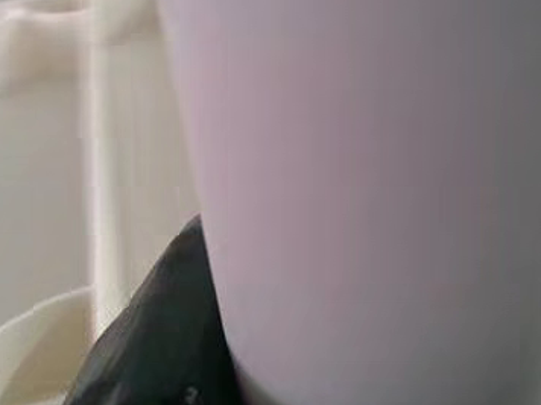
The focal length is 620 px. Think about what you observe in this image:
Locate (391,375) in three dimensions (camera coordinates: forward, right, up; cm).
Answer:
(5.3, 1.1, -1.5)

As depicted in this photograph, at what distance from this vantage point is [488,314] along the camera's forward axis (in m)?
0.051

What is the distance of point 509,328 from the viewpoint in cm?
5.1

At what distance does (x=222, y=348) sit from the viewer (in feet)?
0.206

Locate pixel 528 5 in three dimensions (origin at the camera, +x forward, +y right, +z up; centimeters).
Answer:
(4.4, 1.9, 1.5)

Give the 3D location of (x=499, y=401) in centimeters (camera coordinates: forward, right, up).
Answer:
(5.5, 2.1, -1.8)

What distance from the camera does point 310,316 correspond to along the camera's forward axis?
54 mm

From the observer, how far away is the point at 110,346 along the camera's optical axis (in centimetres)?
6.4

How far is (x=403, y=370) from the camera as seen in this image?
53 mm

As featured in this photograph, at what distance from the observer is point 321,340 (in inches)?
2.14

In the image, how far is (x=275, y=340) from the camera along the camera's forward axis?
5.7cm

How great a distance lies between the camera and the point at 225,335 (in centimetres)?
6.4

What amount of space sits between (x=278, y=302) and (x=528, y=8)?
0.032 meters
